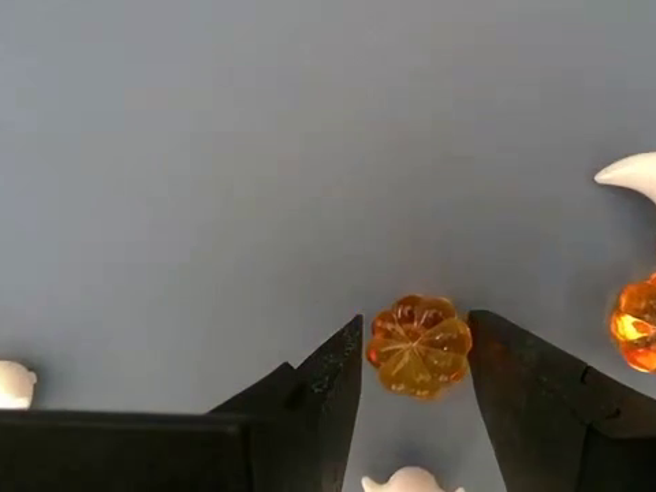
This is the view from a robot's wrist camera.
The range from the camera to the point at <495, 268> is ten centimetres.
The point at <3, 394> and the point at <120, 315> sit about four centimetres from each other.
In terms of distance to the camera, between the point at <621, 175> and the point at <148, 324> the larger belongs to the point at <148, 324>.
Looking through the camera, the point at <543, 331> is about ten centimetres away.
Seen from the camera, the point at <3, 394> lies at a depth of twelve centimetres.
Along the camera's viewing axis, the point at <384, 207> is eleven centimetres out.
